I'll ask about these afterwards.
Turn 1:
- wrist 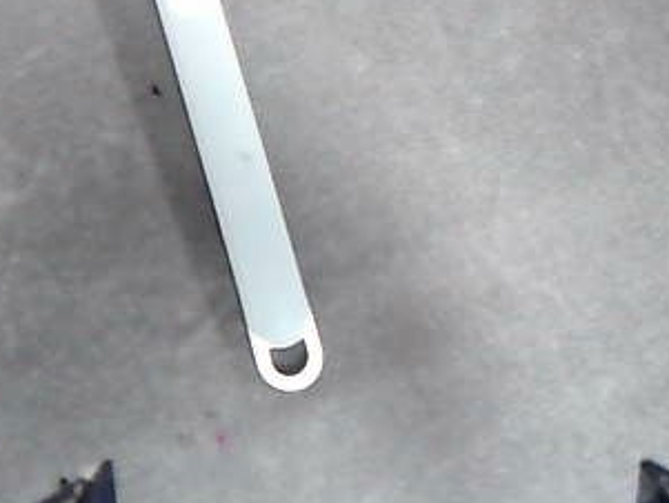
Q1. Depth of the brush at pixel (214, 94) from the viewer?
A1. That's 301 millimeters.

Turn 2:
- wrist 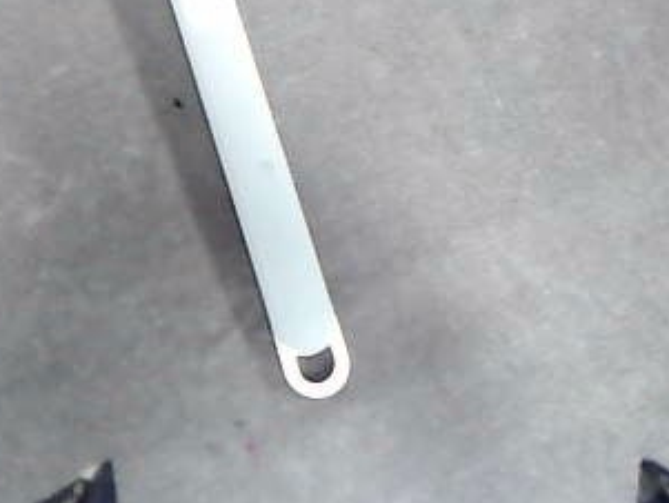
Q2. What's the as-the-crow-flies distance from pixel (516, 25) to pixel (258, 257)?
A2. About 121 millimeters apart.

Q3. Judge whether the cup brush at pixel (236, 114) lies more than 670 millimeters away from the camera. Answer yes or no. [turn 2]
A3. no

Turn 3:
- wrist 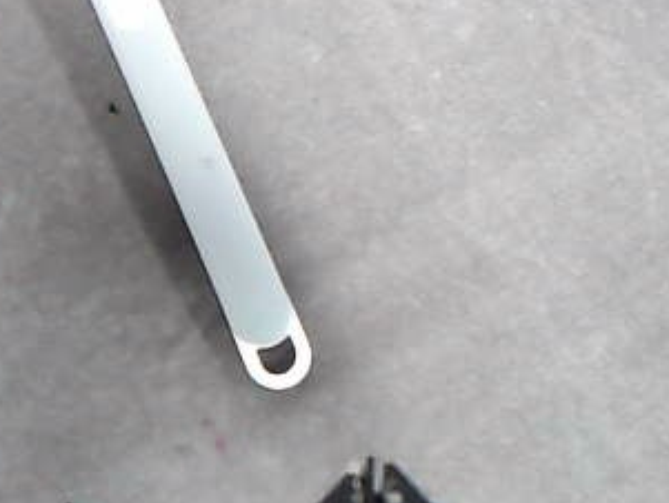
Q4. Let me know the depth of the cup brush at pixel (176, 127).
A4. Roughly 298 millimeters.

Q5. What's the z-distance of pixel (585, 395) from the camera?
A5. 296 millimeters, roughly.

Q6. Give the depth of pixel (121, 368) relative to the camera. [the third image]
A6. Roughly 289 millimeters from the viewpoint.

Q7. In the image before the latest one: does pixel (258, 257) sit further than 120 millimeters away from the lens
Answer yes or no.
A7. yes

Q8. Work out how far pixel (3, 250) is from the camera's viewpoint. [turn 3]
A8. Looks like 298 millimeters.

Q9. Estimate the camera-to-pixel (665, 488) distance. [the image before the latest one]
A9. Around 105 millimeters.

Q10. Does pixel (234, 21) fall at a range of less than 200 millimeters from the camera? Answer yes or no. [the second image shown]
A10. no

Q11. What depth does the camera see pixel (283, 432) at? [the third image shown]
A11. Roughly 286 millimeters.

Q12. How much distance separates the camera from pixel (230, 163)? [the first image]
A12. Depth: 301 millimeters.

